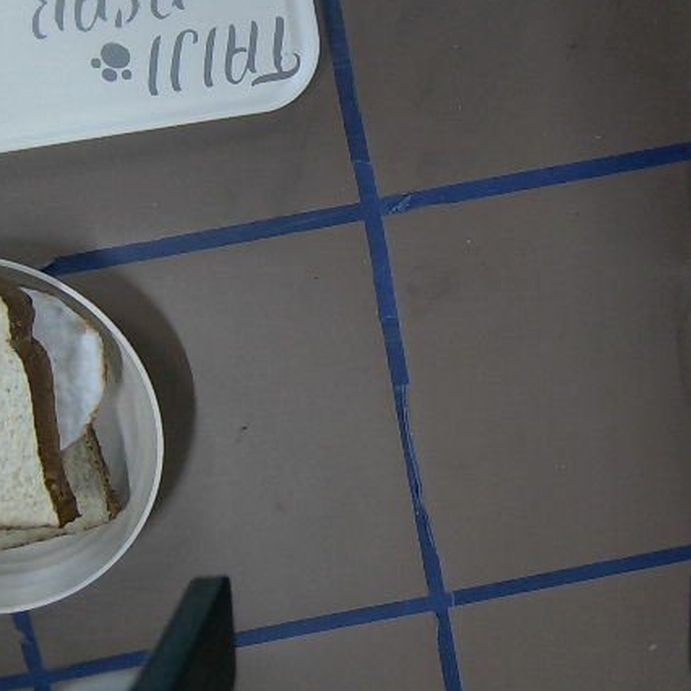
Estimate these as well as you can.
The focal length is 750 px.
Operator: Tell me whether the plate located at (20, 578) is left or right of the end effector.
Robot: That's left.
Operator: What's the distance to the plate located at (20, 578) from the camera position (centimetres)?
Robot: The depth is 42.6 centimetres.
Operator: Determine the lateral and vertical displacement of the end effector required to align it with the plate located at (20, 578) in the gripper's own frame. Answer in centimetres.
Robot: Move the gripper 22.8 centimetres left and 11.8 centimetres down.
